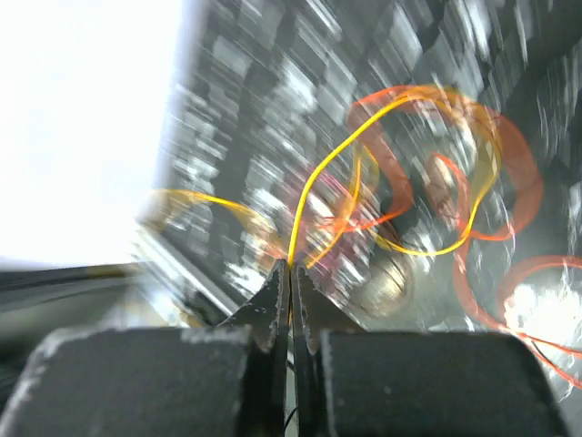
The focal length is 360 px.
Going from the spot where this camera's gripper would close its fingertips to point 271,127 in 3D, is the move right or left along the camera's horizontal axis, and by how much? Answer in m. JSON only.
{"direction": "left", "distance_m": 0.028}

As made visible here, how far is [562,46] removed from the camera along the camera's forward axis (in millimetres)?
269

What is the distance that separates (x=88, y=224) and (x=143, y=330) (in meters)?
0.681

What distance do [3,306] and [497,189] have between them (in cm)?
34.7

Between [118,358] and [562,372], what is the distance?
36.3cm

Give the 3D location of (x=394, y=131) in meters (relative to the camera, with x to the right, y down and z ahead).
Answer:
(0.101, -0.092, 0.359)

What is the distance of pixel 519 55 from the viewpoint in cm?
28.6

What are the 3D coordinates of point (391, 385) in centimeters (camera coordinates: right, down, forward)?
(0.9, 1.4, 3.1)

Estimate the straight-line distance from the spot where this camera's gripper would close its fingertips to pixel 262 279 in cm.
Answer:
35.7

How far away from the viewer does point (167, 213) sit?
2.082 feet

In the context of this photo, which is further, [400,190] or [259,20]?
[259,20]

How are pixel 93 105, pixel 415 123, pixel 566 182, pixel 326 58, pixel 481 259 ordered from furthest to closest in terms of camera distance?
1. pixel 93 105
2. pixel 326 58
3. pixel 415 123
4. pixel 481 259
5. pixel 566 182

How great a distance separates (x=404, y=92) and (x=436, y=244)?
0.152m

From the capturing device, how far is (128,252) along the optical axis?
715 millimetres

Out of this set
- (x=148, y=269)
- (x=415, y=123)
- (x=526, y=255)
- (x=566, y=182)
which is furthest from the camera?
(x=148, y=269)

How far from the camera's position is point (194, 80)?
1.815 ft

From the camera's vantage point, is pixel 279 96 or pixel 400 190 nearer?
pixel 400 190

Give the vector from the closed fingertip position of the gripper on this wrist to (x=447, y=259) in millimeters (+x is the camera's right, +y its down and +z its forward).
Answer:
(147, 16, 187)

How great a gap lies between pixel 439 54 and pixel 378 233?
0.592 ft

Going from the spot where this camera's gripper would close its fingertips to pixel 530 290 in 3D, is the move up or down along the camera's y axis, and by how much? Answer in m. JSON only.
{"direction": "down", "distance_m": 0.038}

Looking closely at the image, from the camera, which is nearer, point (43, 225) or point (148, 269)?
point (43, 225)

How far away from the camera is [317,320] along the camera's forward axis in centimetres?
8.5

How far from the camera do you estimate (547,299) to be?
0.947 ft

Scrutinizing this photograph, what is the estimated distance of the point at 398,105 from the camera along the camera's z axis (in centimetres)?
35.3

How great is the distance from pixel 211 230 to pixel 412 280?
323 millimetres

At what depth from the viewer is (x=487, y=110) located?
0.304 metres

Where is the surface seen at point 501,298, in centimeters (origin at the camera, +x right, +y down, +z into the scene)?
(18.2, 6.6, 31.0)
